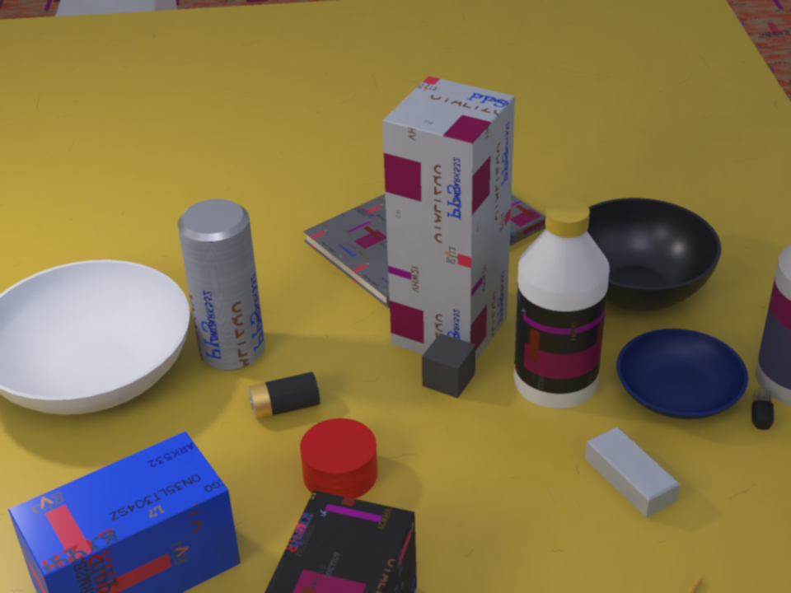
Operator: Not the pixel distance, the real one: how far is point (335, 88) from the bowl at (652, 251)?
1. 16.9 inches 2. 31.8 inches
Robot: 1
Operator: The box at (132, 525) is how far from the camera?
1. 49.5 inches 2. 30.2 inches
Robot: 2
Operator: What's the z-distance of the bowl at (652, 251) from the camera?
1. 64.1 inches 2. 28.0 inches 3. 42.4 inches
Robot: 3
Operator: From where this photo was taken, how far away is the bottle at (560, 310)?
1. 74.9 inches 2. 161.4 inches 3. 347.8 inches 4. 34.7 inches
Robot: 4
Operator: Could you check which is nearer to the camera, point (134, 272) or point (46, 190)?
1. point (46, 190) 2. point (134, 272)
Robot: 2
Operator: Point (335, 88) or point (368, 287): which one is farther away from the camera?
1. point (335, 88) 2. point (368, 287)
Robot: 1
Operator: How far does point (443, 305) lie from the point of view of this shot?
1. 58.7 inches 2. 23.9 inches 3. 37.4 inches
Robot: 3
Operator: Compute the depth of point (59, 209) in camera coordinates.
1. 93.5 inches 2. 46.1 inches 3. 190.0 inches
Robot: 2
